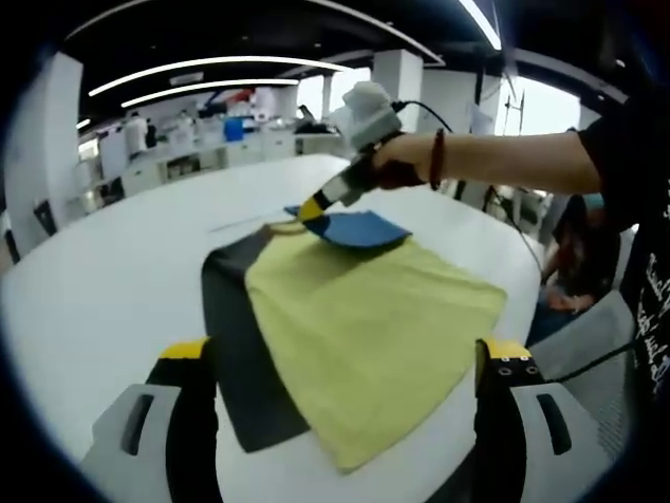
Weighing the spot at (448, 244) against the spot at (254, 107) for camera distance, the nearer is the spot at (448, 244).
In this image, the depth of the spot at (497, 253) is roughly 44 cm.
In camera coordinates, the spot at (514, 151) has a depth of 15 cm.
From the lens, the spot at (182, 242) is about 42 cm away.
